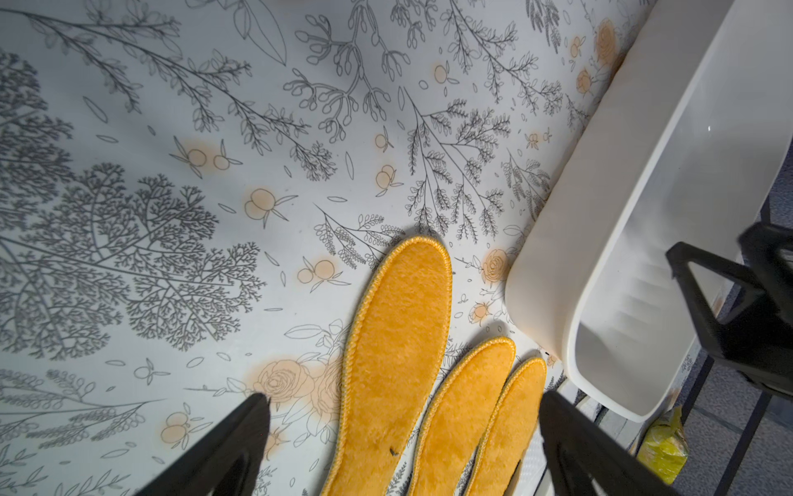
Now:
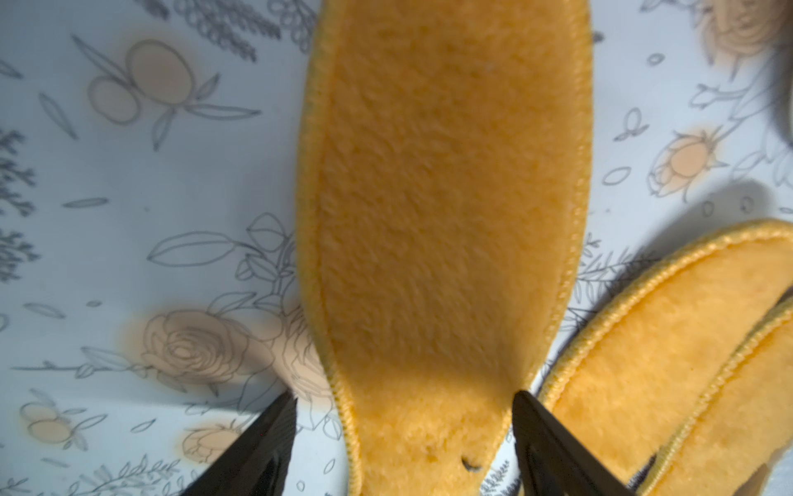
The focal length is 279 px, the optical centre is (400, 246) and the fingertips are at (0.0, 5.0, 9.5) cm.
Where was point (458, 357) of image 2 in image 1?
[398, 389]
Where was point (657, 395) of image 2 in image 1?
[473, 414]
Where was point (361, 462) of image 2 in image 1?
[344, 450]
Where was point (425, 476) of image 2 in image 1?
[371, 461]
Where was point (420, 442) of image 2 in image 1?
[373, 437]
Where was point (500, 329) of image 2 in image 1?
[416, 375]
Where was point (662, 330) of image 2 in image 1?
[473, 379]
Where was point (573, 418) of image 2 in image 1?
[439, 426]
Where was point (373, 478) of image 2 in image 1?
[349, 459]
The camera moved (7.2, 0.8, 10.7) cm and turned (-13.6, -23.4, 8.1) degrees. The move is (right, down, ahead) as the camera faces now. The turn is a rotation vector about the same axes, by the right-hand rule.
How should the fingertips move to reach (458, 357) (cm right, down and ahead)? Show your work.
Match in image 1: (398, 389)
Lens distortion: small
With the camera's turn undone = (398, 389) rotated by (13.6, 23.4, -8.1) degrees = (530, 313)
Shift in x = 530 - 458 = 72 px
Pixels from centre = 530 - 400 = 130 px
Depth = (focal length * move right - pixels from centre * move ahead) / shift = (279 * 7.2 - 130 * 10.7) / 72 = (2008.8 - 1391) / 72 = 617.8 / 72 = 8.6 cm
Right of the camera ≈ 1.8 cm
Down from the camera ≈ 3.2 cm
Offset = (right, down, depth) - fingertips = (1.8, 3.2, 8.6) - (0.0, 5.0, 9.5) = (1.8, -1.8, -0.9) cm
Is that point where the fingertips would close? no
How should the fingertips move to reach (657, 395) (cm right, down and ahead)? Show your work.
Match in image 1: (473, 414)
Lens distortion: small, but non-square pixels can throw off triangulation
Depth by eye ≈ 11.6 cm
Right of the camera ≈ 10.7 cm
Down from the camera ≈ 5.8 cm
Offset = (right, down, depth) - fingertips = (10.7, 5.8, 11.6) - (0.0, 5.0, 9.5) = (10.7, 0.8, 2.1) cm
Is that point where the fingertips would close? no
